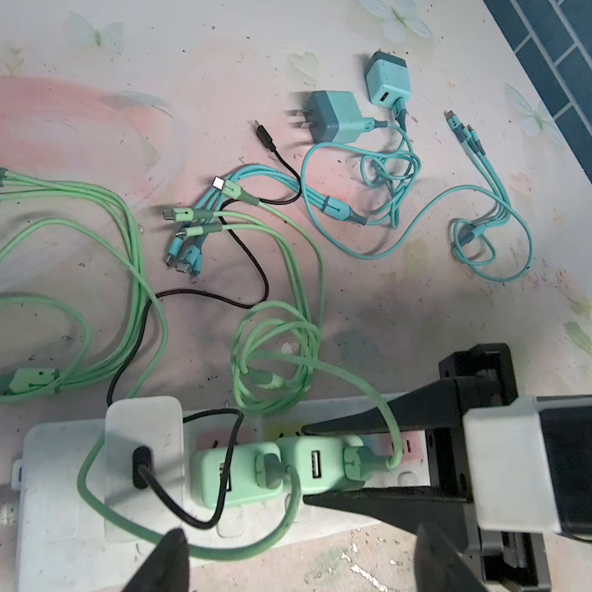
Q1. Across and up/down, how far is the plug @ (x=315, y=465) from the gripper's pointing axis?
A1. Shift 1.0 cm right and 6.2 cm down.

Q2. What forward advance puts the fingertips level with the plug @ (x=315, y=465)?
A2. 8.1 cm from the fingertips.

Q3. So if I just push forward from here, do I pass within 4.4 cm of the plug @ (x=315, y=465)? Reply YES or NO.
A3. NO

